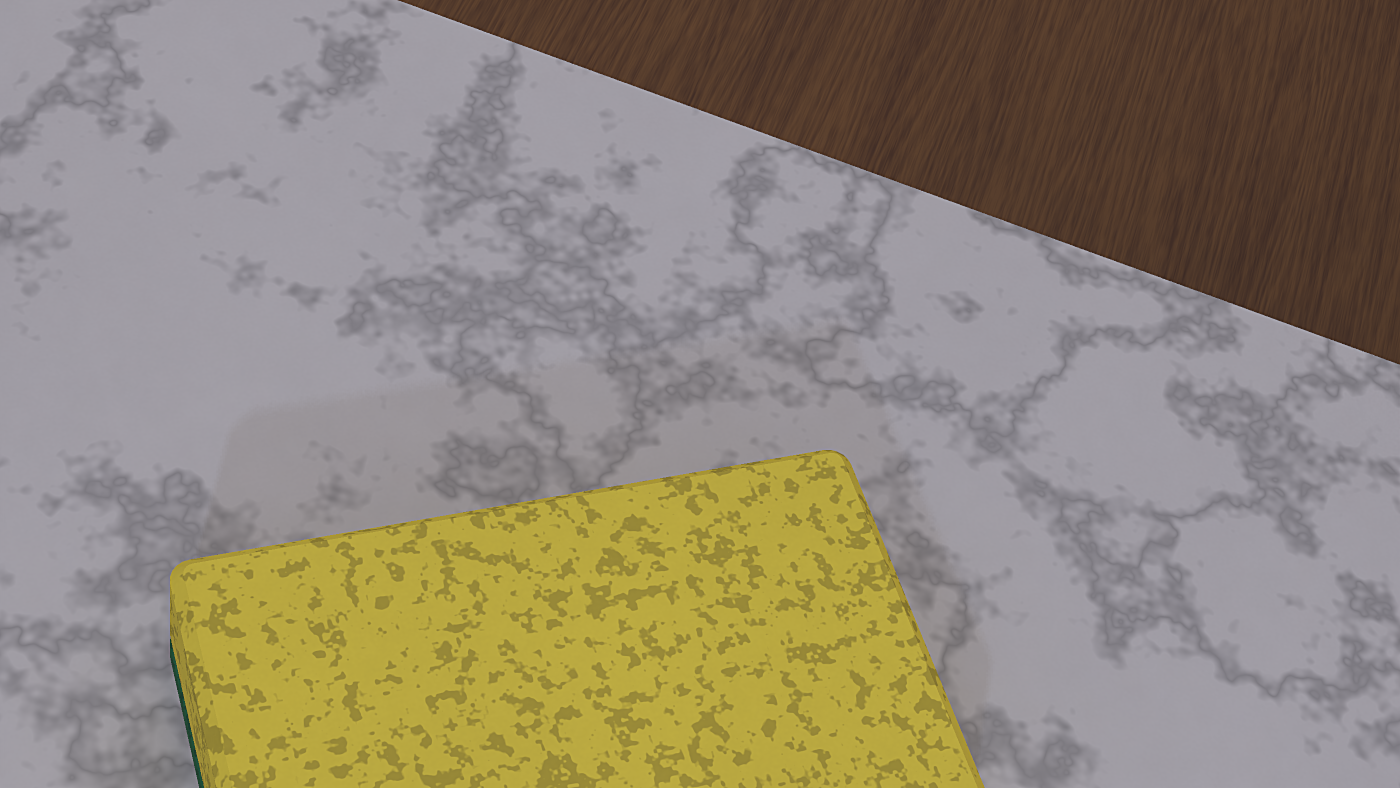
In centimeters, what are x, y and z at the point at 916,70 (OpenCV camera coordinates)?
(13.8, -20.6, 156.1)

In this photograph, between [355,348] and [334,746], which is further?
[355,348]

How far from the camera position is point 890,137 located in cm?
152.2

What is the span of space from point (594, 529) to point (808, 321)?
8.3cm

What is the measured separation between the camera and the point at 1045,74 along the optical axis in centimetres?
157.9

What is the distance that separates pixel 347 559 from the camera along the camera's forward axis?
37.3cm

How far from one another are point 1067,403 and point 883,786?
108mm

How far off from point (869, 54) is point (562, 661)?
1.23 m

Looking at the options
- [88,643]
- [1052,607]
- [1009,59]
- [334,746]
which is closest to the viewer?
[334,746]

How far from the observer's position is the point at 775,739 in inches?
14.45

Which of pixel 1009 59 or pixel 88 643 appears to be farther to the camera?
pixel 1009 59

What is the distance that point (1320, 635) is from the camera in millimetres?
427

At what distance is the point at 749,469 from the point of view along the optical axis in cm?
39.6

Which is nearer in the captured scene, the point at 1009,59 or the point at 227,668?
the point at 227,668

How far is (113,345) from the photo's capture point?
41.9 cm

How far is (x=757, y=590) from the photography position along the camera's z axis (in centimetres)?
38.2

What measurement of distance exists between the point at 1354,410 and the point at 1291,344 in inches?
0.69

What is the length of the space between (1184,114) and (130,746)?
1.29 m

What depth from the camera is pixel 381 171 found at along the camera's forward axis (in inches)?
17.82

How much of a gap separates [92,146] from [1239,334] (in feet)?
0.71

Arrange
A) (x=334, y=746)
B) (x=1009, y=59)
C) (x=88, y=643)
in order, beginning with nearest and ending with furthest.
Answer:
(x=334, y=746)
(x=88, y=643)
(x=1009, y=59)

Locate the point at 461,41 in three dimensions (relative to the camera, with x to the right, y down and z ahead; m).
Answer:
(-0.046, -0.069, 0.475)

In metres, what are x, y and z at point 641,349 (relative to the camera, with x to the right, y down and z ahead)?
(-0.010, -0.008, 0.439)
